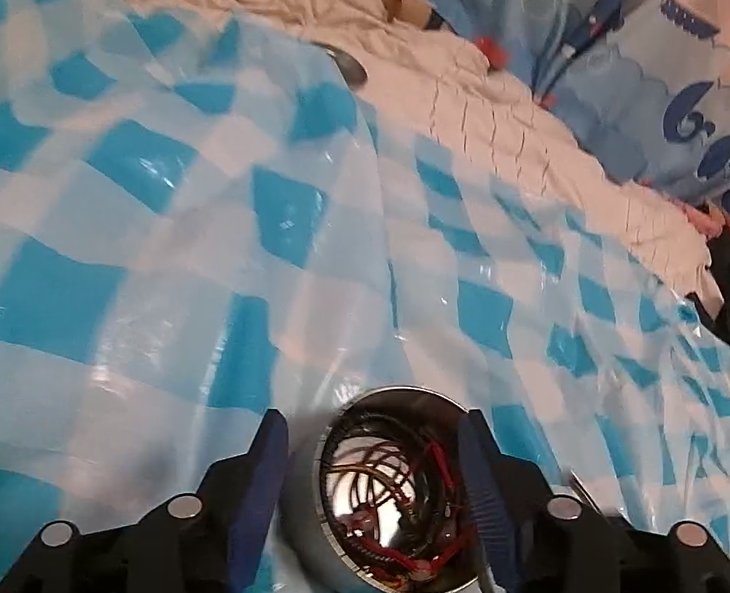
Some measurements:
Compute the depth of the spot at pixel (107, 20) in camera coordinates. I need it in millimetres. 293
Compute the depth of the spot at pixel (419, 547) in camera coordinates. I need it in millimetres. 189
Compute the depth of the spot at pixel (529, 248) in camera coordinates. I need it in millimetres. 426
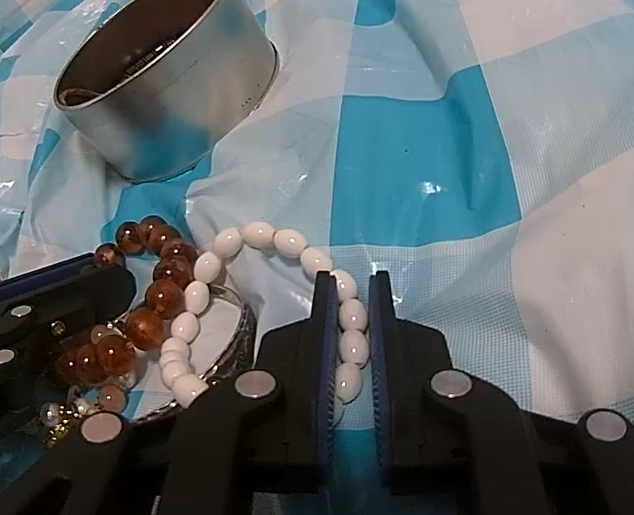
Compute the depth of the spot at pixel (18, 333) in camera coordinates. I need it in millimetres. 120
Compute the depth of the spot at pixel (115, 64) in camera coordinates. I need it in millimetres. 234
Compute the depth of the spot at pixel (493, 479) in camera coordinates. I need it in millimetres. 62
